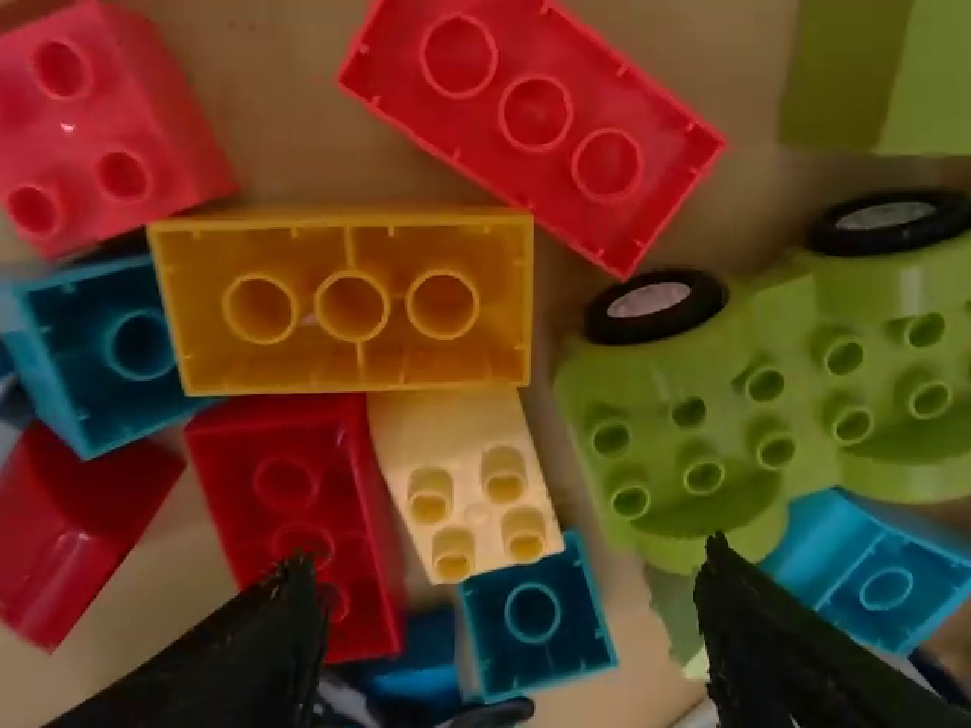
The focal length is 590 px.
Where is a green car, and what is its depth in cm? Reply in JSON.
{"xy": [789, 401], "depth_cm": 12.1}
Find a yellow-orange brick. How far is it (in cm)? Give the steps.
Pixel: (493, 357)
Edges: (165, 304), (532, 293)
Span in pixels = √((532 - 165)² + (304 - 293)²) = 367 px
Physical span ≈ 6.5 cm
Distance from the camera = focal length × physical span / span in pixels = 590 × 6.5 / 367 = 10.4 cm
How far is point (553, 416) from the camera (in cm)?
14.3
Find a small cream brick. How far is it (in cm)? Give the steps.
Pixel: (471, 467)
Edges: (392, 495), (534, 452)
Span in pixels = √((534 - 392)² + (495 - 452)²) = 148 px
Physical span ≈ 3.2 cm
Distance from the camera = focal length × physical span / span in pixels = 590 × 3.2 / 148 = 12.8 cm
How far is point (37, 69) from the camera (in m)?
0.093
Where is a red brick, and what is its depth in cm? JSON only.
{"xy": [533, 112], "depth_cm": 10.8}
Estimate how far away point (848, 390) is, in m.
0.120
